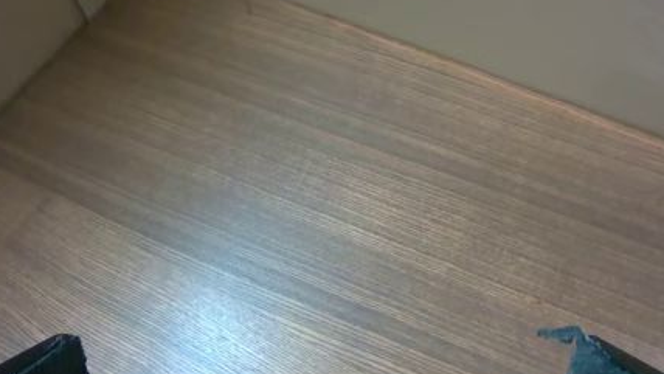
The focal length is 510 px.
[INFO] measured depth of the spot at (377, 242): 39.5 centimetres
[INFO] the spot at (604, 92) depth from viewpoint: 42.1 centimetres
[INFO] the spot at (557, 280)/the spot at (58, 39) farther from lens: The spot at (58, 39)
